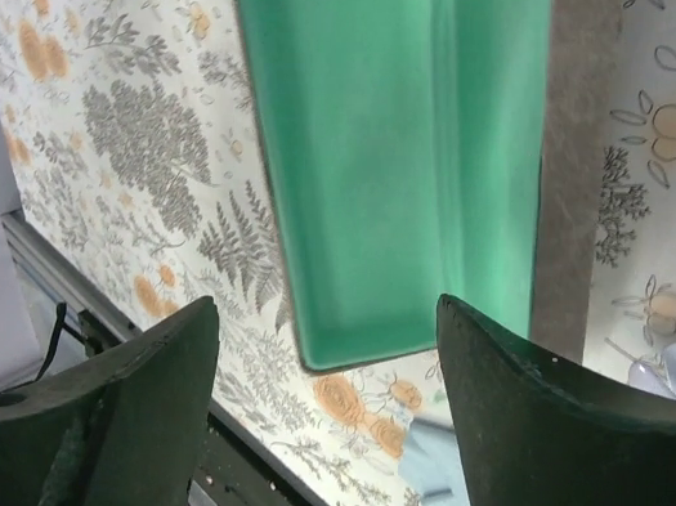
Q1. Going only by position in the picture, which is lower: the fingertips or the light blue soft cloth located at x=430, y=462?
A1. The light blue soft cloth located at x=430, y=462

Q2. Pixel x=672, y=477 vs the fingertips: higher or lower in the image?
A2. Lower

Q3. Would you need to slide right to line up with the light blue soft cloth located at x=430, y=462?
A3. Yes

